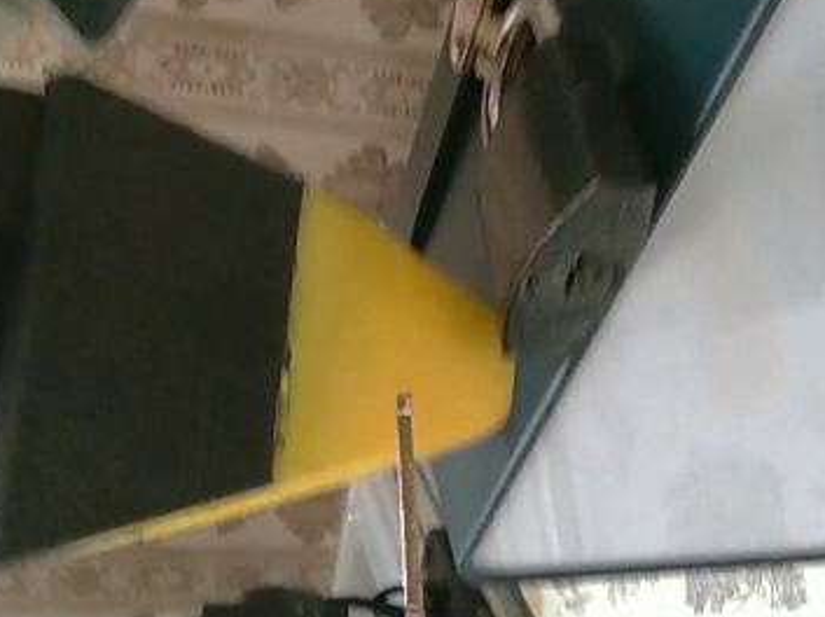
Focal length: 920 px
Q: Quick one: depth of the dark grey padlock located at column 564, row 174? Answer in a sentence.
A: I'd say 104 millimetres.
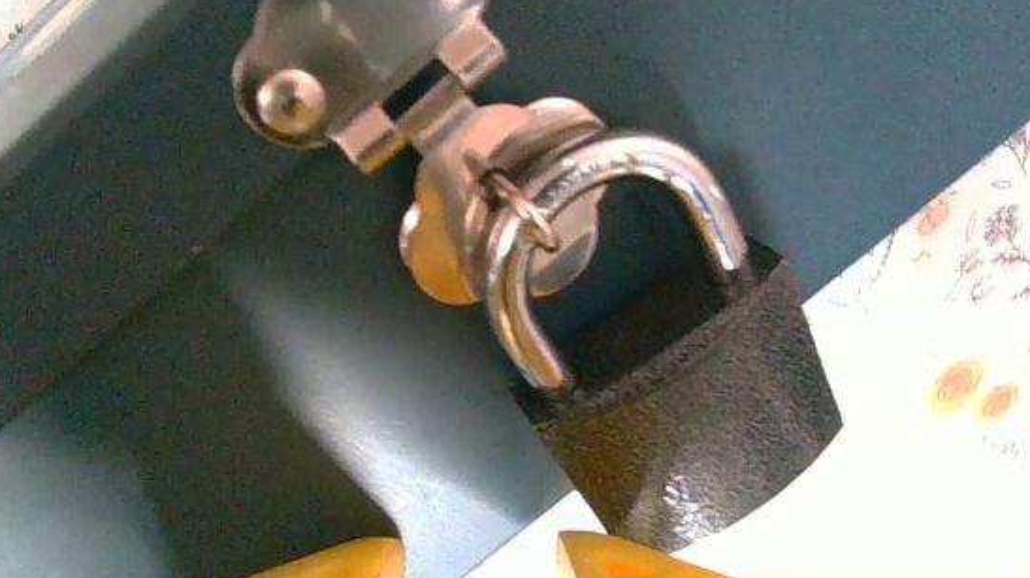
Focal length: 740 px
Q: Quick one: depth of the padlock located at column 692, row 405? Answer in a sentence.
A: I'd say 78 millimetres.
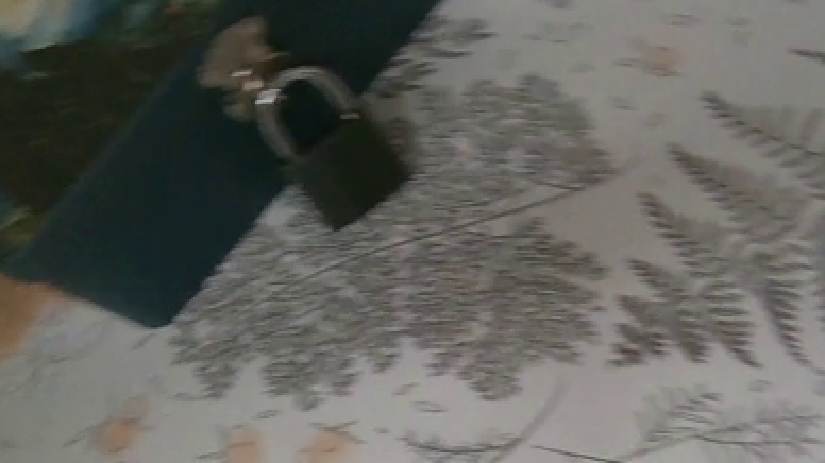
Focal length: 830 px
Q: Quick one: depth of the padlock? Answer in a sentence.
A: I'd say 255 millimetres.
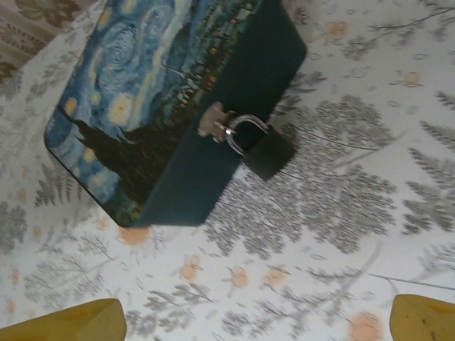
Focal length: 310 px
Q: Quick one: depth of the dark blue painted box? Answer in a sentence.
A: I'd say 196 millimetres.
